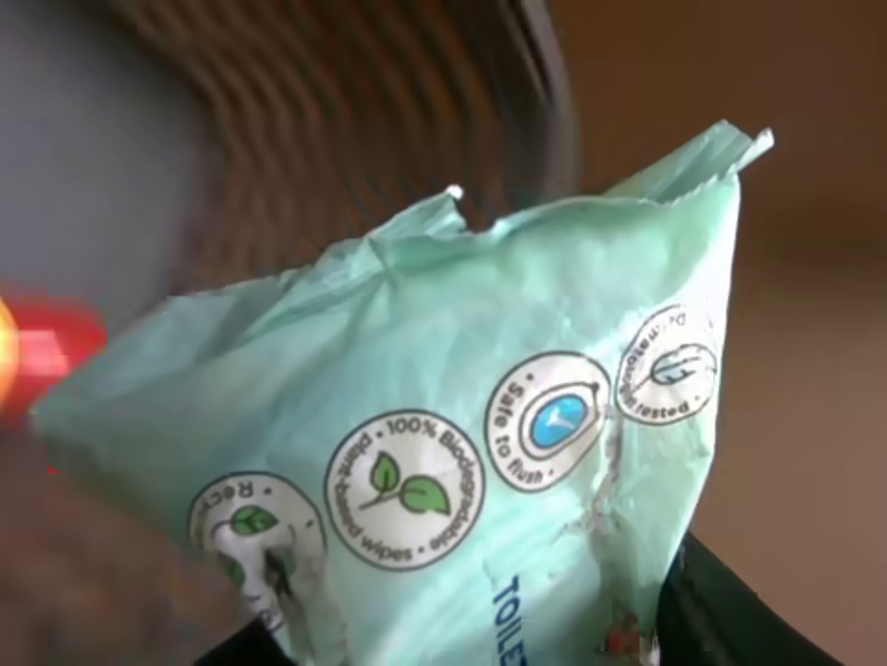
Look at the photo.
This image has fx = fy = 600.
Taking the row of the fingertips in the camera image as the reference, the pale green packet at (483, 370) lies above it.
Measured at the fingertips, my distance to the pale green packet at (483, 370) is 4.0 centimeters.
